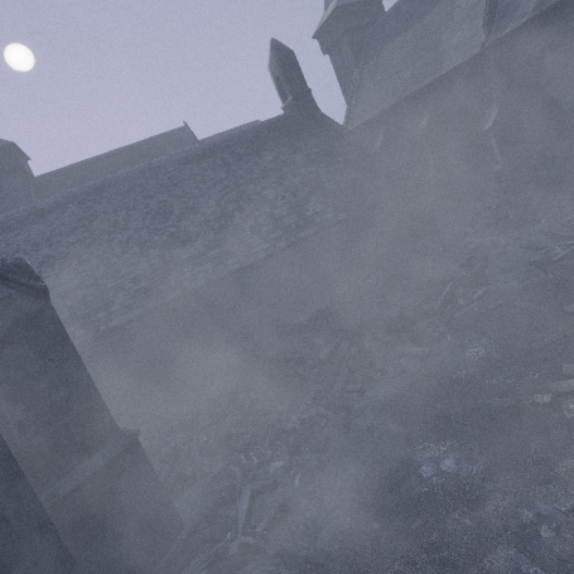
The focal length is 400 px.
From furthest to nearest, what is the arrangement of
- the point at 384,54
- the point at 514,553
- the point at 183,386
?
the point at 384,54 > the point at 183,386 > the point at 514,553

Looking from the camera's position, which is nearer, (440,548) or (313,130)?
(440,548)

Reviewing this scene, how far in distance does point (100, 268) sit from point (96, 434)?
11877 millimetres

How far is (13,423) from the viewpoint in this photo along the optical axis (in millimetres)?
5476

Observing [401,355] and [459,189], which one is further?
[459,189]

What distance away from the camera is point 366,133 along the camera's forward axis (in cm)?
2703

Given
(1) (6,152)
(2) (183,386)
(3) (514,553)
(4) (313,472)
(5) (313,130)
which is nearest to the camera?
(3) (514,553)

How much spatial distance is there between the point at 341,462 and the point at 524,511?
10.1 ft

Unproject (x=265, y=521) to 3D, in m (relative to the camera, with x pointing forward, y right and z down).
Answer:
(6.70, -0.32, 3.70)

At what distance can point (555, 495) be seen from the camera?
4.84 meters

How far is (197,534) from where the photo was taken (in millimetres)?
6868

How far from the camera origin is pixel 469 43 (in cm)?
1747

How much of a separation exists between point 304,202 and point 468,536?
49.1 feet

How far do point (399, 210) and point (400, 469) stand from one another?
14086mm

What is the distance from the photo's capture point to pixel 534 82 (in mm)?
15972

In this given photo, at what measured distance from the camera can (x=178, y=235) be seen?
17.5m

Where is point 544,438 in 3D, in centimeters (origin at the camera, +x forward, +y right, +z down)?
(555, 354, 205)

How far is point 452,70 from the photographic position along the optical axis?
1825 centimetres

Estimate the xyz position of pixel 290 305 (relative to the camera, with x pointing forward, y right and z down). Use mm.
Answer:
(17141, 205, 727)

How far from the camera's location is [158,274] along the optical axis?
53.2ft

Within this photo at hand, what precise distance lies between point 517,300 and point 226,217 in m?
12.3

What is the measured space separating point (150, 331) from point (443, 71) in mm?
17985

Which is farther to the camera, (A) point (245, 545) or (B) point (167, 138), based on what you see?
(B) point (167, 138)
